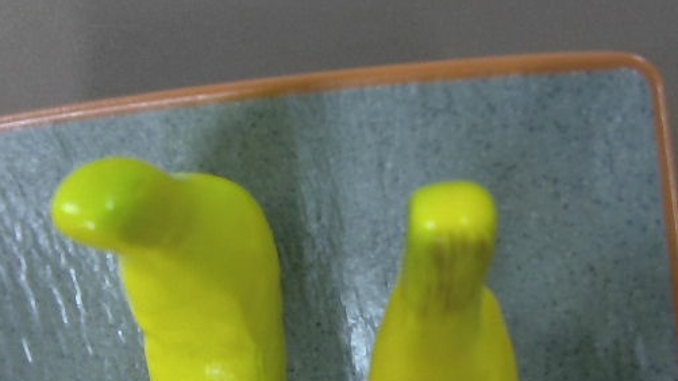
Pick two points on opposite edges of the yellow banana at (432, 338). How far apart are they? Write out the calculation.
Actual size ~ 2.6 cm
Endpoints: (377, 338), (509, 338)
Size in the image = 509 - 377 = 132 px
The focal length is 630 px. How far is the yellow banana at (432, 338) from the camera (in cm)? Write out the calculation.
Distance = focal length * actual size / size in the image = 630 * 2.6 / 132 = 12.4 cm
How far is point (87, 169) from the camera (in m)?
0.10
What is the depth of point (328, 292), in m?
0.16
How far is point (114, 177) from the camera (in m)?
0.10
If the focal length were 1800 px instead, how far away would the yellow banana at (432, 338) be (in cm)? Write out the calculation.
Distance = focal length * actual size / size in the image = 1800 * 2.6 / 132 = 35.5 cm
